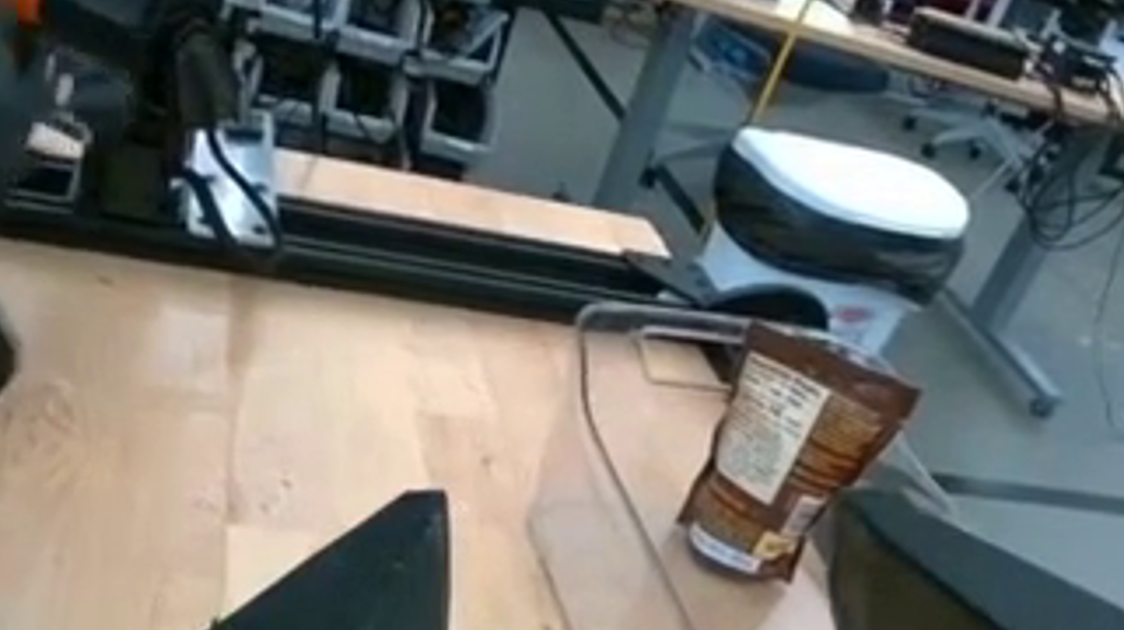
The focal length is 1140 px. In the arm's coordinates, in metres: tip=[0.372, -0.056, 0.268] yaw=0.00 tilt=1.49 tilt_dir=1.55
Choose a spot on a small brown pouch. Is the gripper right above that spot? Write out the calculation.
Small brown pouch: pixel (782, 460)
Where the gripper would land: below the image
Error right in the image ≈ 0.155 m
Error up in the image ≈ 0.343 m
Image right, in the arm's axes = (cos(yaw), sin(yaw)) = (cos(0.00), sin(0.00)) = (1.000, 0.000)
Image up, in the arm's axes = (-sin(yaw), cos(yaw)) = (0.000, 1.000)
Move = error right * image right + error up * image up = 0.155 * (1.000, 0.000) + 0.343 * (0.000, 1.000) = (0.155, 0.343) m
Goal = tip + move = (0.372, -0.056) + (0.155, 0.343) = (0.527, 0.287) m
Distance to move = sqrt(0.155^2 + 0.343^2) = 0.376 m
Lined up (within 0.02 m)? 0.376 >= 0.02, so no
